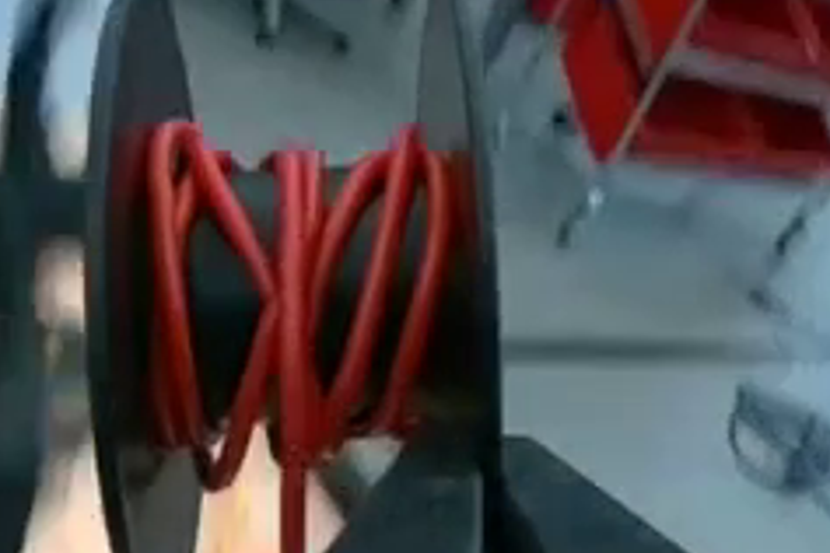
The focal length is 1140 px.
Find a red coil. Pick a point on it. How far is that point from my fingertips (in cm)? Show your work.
Where the fingertips would meet: at (487, 476), depth ≈ 10.9 cm
Red coil: at (327, 418), depth ≈ 12.3 cm
Forward = object depth - fingertip depth = 12.3 - 10.9 = 1.4 cm
Right of the fingertips ≈ -1.6 cm
Down from the fingertips ≈ -0.4 cm
Total distance = √(forward² + right² + down²) = √(1.4² + (-1.6)² + (-0.4)²) = 2.2 cm
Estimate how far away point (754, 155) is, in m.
3.409
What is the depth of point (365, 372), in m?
0.122
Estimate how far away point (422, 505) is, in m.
0.085
